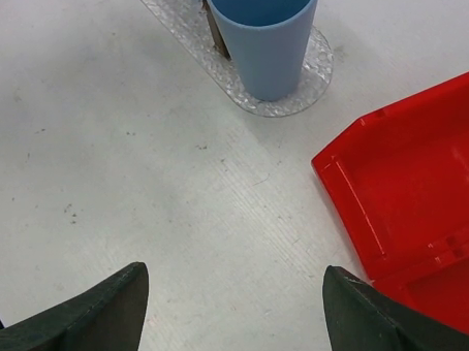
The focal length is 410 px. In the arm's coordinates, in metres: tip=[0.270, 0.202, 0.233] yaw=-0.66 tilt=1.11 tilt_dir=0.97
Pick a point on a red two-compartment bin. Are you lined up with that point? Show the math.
Red two-compartment bin: at (448, 184)
Going straight down, the gripper lands at: (264, 305)
Gap right in the picture ≈ 0.175 m
Gap up in the picture ≈ 0.111 m
Picture right, in the arm's axes = (cos(yaw), sin(yaw)) = (cos(-0.66), sin(-0.66)) = (0.790, -0.613)
Picture up, in the arm's axes = (-sin(yaw), cos(yaw)) = (0.613, 0.790)
Move = gap right × picture right + gap up × picture up = 0.175 × (0.790, -0.613) + 0.111 × (0.613, 0.790) = (0.206, -0.020) m
Target = tip + move = (0.270, 0.202) + (0.206, -0.020) = (0.476, 0.182) m
Length of the move = √(0.206² + (-0.020)²) = 0.207 m
Lined up (within 0.02 m)? 0.207 ≥ 0.02, so no
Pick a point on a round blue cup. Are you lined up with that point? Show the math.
Round blue cup: at (262, 14)
Going straight down, the gripper lands at: (264, 305)
Gap right in the picture ≈ 0.005 m
Gap up in the picture ≈ 0.263 m
Picture right, in the arm's axes = (cos(yaw), sin(yaw)) = (cos(-0.66), sin(-0.66)) = (0.790, -0.613)
Picture up, in the arm's axes = (-sin(yaw), cos(yaw)) = (0.613, 0.790)
Move = gap right × picture right + gap up × picture up = 0.005 × (0.790, -0.613) + 0.263 × (0.613, 0.790) = (0.165, 0.205) m
Target = tip + move = (0.270, 0.202) + (0.165, 0.205) = (0.435, 0.407) m
Length of the move = √(0.165² + 0.205²) = 0.263 m
Lined up (within 0.02 m)? 0.263 ≥ 0.02, so no
